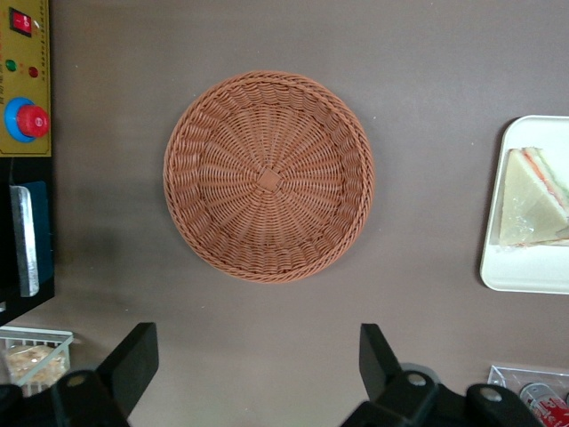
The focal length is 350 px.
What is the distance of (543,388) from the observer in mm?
571

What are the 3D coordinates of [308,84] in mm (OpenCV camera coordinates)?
(27, -173, 445)

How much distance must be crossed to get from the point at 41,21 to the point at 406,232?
602mm

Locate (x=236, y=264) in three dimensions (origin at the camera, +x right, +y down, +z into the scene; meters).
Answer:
(-0.075, 0.070, 0.518)

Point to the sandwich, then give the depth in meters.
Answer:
(532, 200), 0.465 meters

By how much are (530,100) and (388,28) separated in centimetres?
22.6

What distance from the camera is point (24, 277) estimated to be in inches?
18.32

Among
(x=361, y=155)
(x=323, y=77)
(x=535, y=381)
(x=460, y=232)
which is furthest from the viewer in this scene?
(x=535, y=381)

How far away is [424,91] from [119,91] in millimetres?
449

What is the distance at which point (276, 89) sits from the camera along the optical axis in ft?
1.52

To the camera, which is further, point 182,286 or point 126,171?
point 182,286

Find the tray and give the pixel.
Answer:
[524, 268]

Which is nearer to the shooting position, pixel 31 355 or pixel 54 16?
pixel 54 16

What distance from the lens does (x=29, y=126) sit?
1.492 ft

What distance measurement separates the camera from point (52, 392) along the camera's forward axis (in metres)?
0.10

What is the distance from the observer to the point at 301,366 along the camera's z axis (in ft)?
1.97

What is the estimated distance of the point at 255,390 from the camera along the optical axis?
0.61 m

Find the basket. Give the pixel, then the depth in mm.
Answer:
(268, 176), 517 mm

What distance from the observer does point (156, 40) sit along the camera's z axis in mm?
497

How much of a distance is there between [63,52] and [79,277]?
0.36 meters
